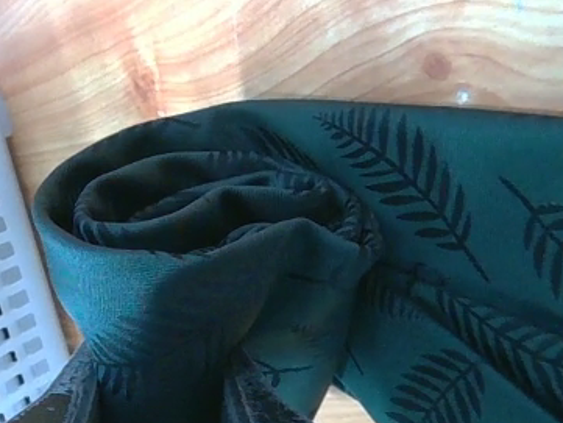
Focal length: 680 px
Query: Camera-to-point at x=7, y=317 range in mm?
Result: 254 millimeters
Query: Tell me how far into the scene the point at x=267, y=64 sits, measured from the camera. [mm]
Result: 157 millimeters
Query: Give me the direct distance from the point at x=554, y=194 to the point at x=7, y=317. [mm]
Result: 211 millimeters
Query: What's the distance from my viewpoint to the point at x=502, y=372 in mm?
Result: 124 millimeters
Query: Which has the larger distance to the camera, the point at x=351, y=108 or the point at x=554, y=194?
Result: the point at x=351, y=108
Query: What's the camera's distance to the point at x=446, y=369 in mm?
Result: 132 millimeters
